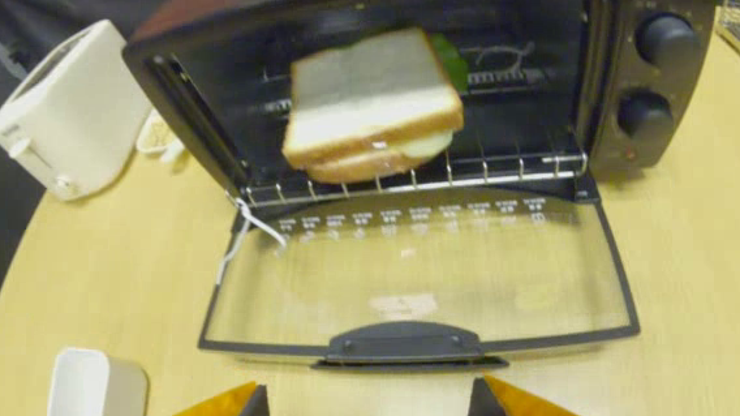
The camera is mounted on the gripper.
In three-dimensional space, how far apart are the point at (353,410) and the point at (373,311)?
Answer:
0.078 meters.
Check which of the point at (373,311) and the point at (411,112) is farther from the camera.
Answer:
The point at (373,311).
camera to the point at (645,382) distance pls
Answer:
0.202 meters.
